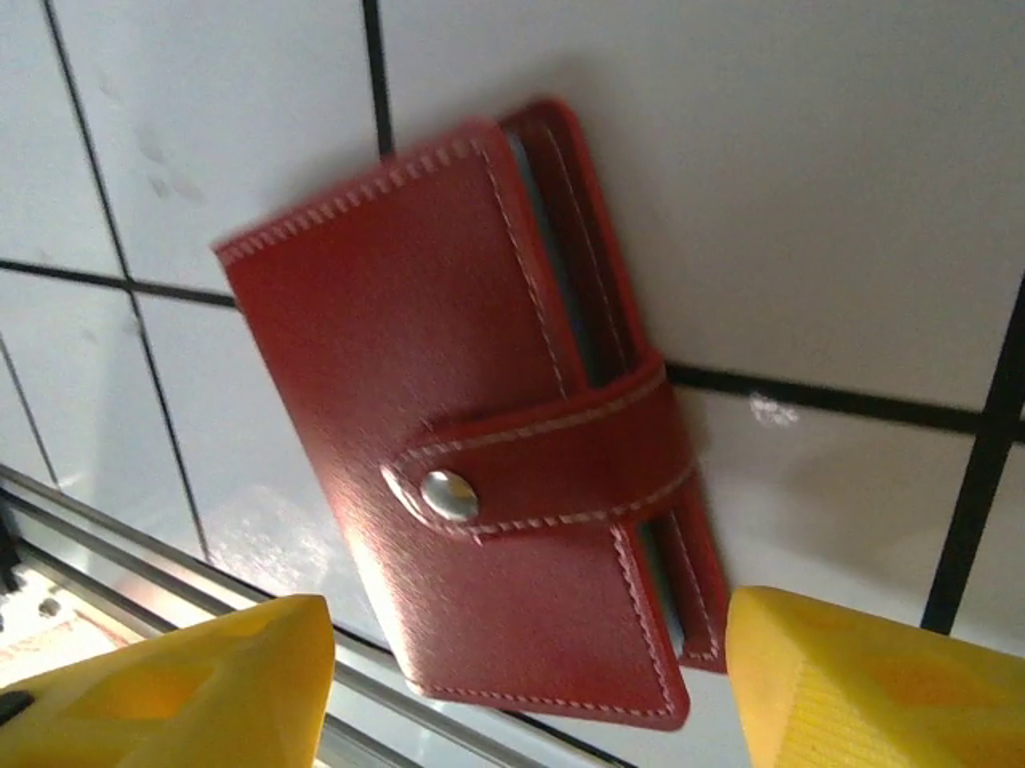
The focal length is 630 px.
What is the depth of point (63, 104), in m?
0.160
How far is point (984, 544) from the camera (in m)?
0.088
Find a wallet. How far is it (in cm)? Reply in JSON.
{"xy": [439, 308], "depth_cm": 9.9}
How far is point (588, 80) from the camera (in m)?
0.093
